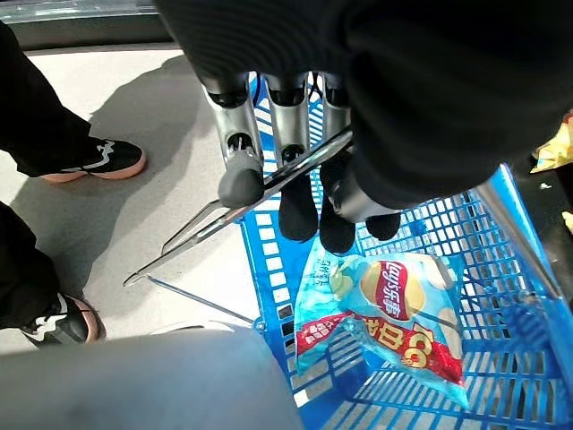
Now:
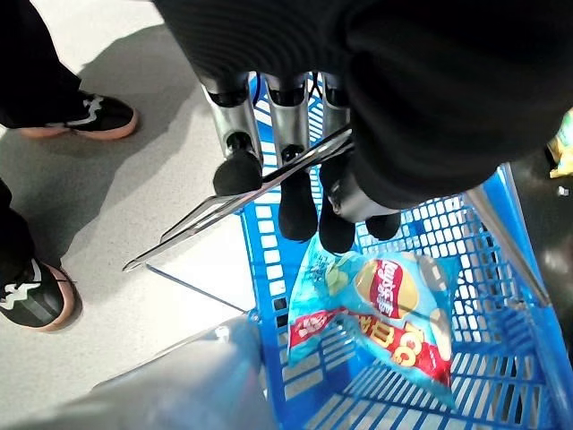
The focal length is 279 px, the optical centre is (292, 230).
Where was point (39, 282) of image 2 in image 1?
[66, 313]
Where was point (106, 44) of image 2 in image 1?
[111, 92]
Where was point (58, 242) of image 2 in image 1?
[80, 275]
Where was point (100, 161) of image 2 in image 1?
[115, 198]
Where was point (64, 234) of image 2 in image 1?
[86, 267]
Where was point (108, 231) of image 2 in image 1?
[125, 261]
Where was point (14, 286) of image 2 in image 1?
[44, 318]
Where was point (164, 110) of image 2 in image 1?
[169, 146]
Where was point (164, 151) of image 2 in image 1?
[171, 183]
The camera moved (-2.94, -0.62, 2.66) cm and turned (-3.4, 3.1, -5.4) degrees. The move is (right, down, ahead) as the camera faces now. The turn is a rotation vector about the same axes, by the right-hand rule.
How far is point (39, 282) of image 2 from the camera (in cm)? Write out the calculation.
Same point in image 1: (66, 313)
Lens distortion: small
Without the rotation = (66, 313) rotated by (3.4, -3.1, 5.4) degrees = (37, 276)
Parallax in y = 276 - 282 = -6 px, too small to triangulate
Depth ≈ 49.8 cm
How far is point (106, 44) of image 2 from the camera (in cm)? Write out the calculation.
Same point in image 1: (111, 92)
Lens distortion: small
Without the rotation = (111, 92) rotated by (3.4, -3.1, 5.4) degrees = (98, 46)
Parallax in x = 98 - 106 = -8 px, too small to triangulate
Depth ≈ 65.2 cm
